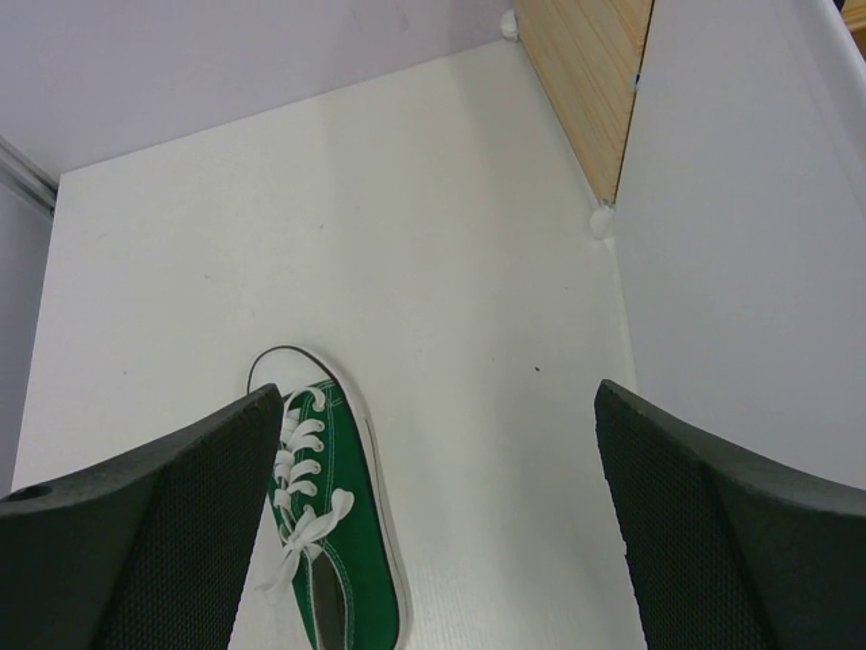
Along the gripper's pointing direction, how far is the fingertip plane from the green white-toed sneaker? ~0.023 m
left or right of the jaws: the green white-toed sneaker left
